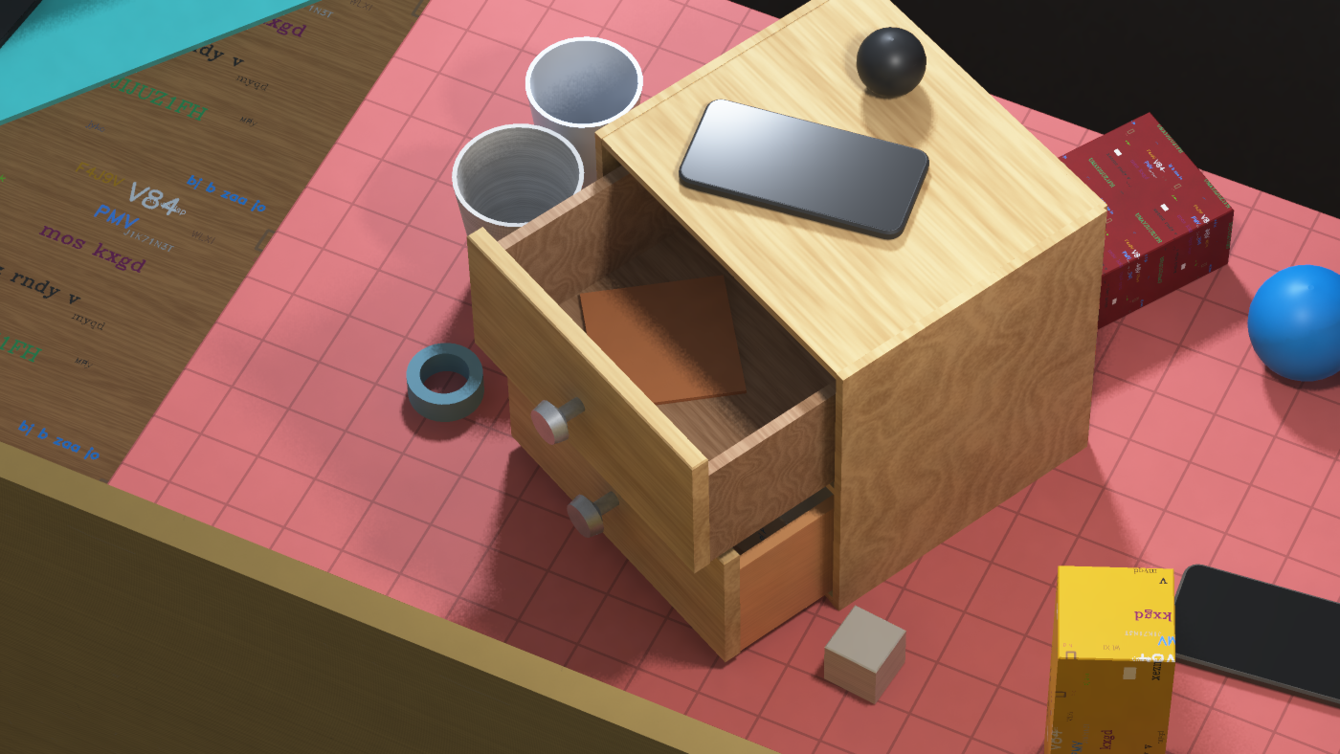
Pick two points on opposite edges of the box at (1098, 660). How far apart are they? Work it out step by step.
Physical size ≈ 7.1 cm
Edges: (1051, 659), (1175, 662)
Size in pixels = sqrt((1175 - 1051)^2 + (662 - 659)^2) = 124 px
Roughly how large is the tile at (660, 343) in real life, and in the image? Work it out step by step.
Physical size ≈ 8.2 cm
Edges: (603, 351), (734, 334)
Size in pixels = sqrt((734 - 603)^2 + (351 - 334)^2) = 132 px
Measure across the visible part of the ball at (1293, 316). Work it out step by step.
Physical size ≈ 7.2 cm
Edges: (1293, 266), (1293, 379)
Size in pixels = 379 - 266 = 113 px
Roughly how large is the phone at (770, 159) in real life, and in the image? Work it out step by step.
Physical size ≈ 14.1 cm
Edges: (692, 139), (916, 198)
Size in pixels = sqrt((916 - 692)^2 + (198 - 139)^2) = 232 px
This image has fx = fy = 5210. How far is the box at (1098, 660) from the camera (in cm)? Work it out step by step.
Distance = focal length * physical size / size in pixels = 5210 * 7.1 / 124 = 298.3 cm
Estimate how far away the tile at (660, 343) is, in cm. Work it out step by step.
Distance = focal length * physical size / size in pixels = 5210 * 8.2 / 132 = 323.7 cm
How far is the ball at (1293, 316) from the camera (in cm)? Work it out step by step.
Distance = focal length * physical size / size in pixels = 5210 * 7.2 / 113 = 332.0 cm
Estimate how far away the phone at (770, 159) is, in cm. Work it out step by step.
Distance = focal length * physical size / size in pixels = 5210 * 14.1 / 232 = 316.6 cm
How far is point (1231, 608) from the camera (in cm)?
323.4
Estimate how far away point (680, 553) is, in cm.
311.6
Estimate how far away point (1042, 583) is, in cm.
325.8
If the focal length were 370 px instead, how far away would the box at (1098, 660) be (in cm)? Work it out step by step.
Distance = focal length * physical size / size in pixels = 370 * 7.1 / 124 = 21.2 cm
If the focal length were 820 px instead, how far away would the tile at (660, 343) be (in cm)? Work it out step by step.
Distance = focal length * physical size / size in pixels = 820 * 8.2 / 132 = 50.9 cm
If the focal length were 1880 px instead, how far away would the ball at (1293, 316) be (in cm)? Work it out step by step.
Distance = focal length * physical size / size in pixels = 1880 * 7.2 / 113 = 119.8 cm
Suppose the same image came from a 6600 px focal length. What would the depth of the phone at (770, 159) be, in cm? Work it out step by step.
Distance = focal length * physical size / size in pixels = 6600 * 14.1 / 232 = 401.1 cm
